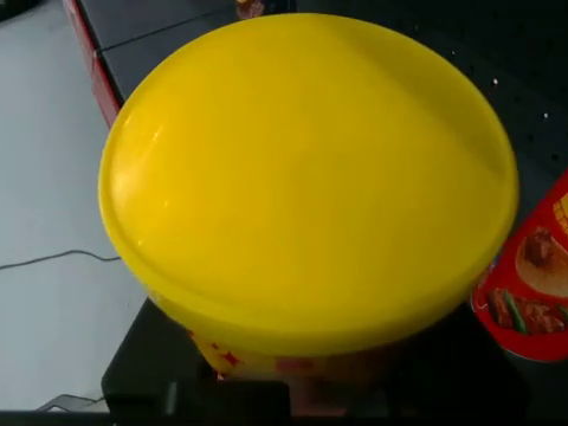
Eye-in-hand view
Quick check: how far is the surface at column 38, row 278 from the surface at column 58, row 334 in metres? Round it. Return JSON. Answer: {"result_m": 0.23}
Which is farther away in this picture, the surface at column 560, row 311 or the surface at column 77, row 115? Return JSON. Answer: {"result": "surface at column 77, row 115"}
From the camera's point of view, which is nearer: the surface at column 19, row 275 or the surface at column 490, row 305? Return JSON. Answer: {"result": "surface at column 490, row 305"}
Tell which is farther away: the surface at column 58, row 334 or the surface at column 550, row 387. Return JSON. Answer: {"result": "surface at column 58, row 334"}
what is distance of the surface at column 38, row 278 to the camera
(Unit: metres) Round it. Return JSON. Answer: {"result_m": 1.30}
